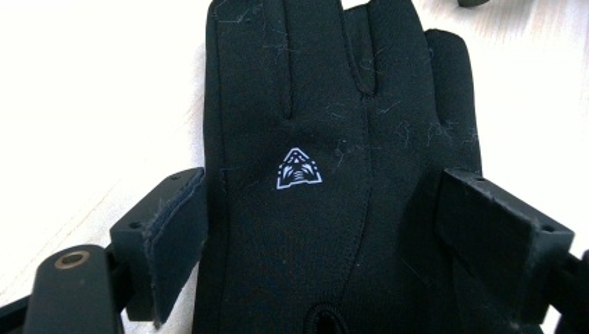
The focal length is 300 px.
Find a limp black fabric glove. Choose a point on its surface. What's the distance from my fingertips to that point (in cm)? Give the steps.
Where the fingertips would meet: pixel (320, 187), depth ≈ 11.4 cm
Limp black fabric glove: pixel (341, 125), depth ≈ 9.9 cm
Forward = object depth - fingertip depth = 9.9 - 11.4 = -1.5 cm
Right of the fingertips ≈ 0.6 cm
Down from the fingertips ≈ -2.1 cm
Total distance = √(forward² + right² + down²) = √((-1.5)² + 0.6² + (-2.1)²) = 2.6 cm
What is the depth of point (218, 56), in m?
0.112
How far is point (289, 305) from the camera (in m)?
0.079
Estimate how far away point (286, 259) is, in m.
0.082
